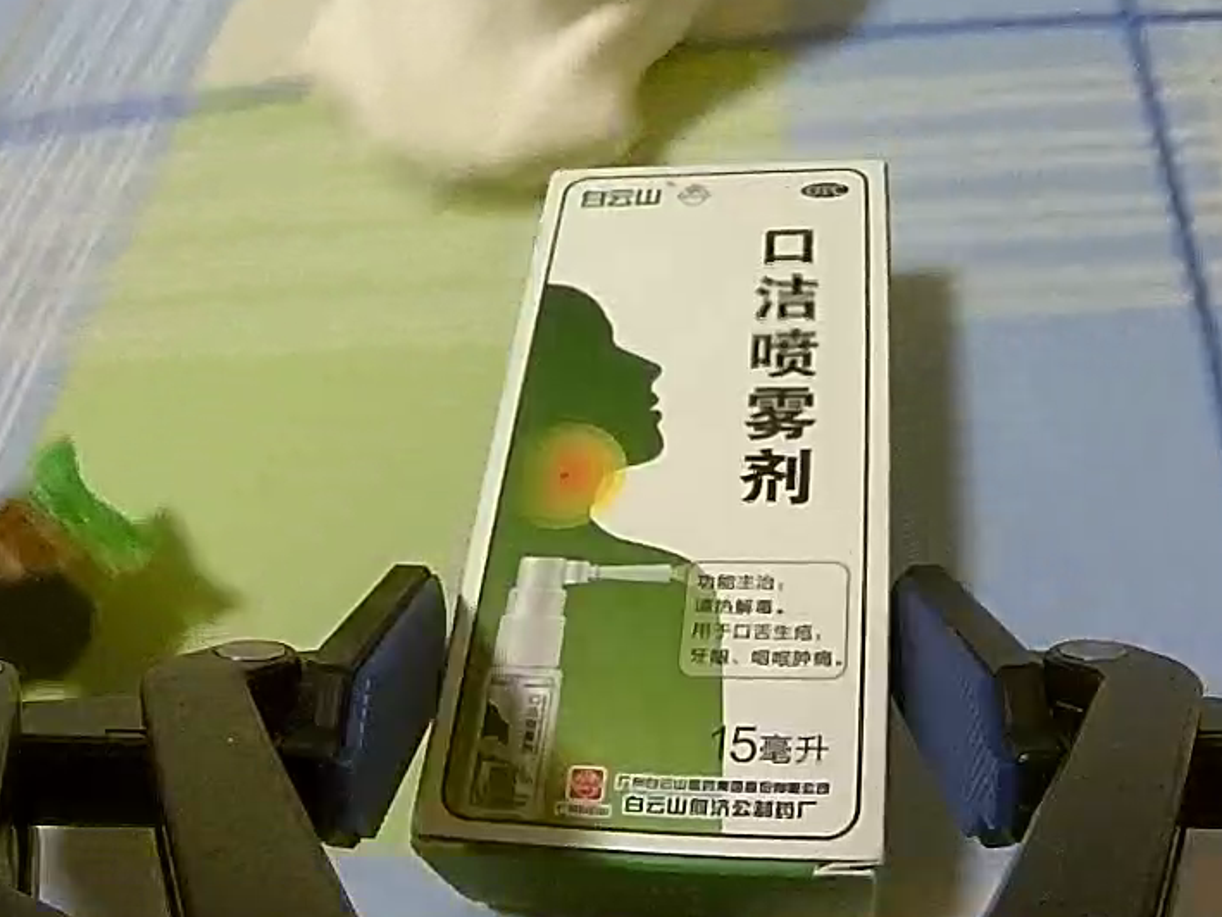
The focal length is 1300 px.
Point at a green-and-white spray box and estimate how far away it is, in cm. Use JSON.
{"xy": [686, 507], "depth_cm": 14.8}
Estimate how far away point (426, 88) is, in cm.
25.8
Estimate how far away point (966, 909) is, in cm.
14.9
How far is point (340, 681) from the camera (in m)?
0.106
